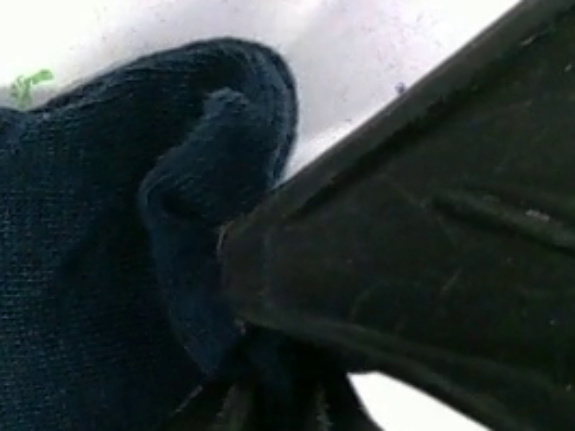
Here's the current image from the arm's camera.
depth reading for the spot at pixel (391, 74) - 160 millimetres
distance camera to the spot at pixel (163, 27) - 139 millimetres
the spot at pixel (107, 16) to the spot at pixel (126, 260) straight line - 38 millimetres
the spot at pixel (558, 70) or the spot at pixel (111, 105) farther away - The spot at pixel (111, 105)
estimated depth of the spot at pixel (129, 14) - 136 millimetres
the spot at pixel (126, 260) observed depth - 136 millimetres
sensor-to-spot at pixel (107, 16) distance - 134 millimetres
